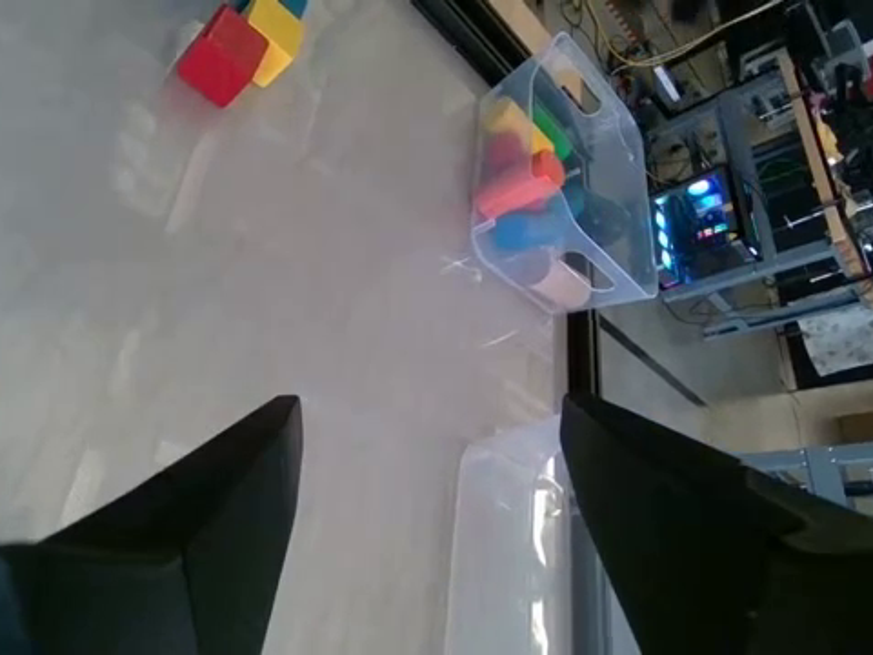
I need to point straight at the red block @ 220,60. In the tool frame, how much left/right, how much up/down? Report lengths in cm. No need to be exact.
To center the red block @ 220,60 on the tool axis, the gripper moves 9 cm to the left and 8 cm up.
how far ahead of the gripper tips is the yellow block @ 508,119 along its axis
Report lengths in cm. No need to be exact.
Depth-wise, along the approach, the yellow block @ 508,119 lies in front of the fingers by 40 cm.
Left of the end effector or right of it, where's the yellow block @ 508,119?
The yellow block @ 508,119 is positioned to the gripper's right.
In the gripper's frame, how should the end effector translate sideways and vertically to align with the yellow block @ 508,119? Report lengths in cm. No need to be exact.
Aligning the claw with the yellow block @ 508,119 in gripper coordinates takes 9 cm to the right and 5 cm up.
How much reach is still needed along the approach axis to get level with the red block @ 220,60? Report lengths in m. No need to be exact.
In the pointing direction, the distance still to close between the jaws and the red block @ 220,60 is 0.22 m.
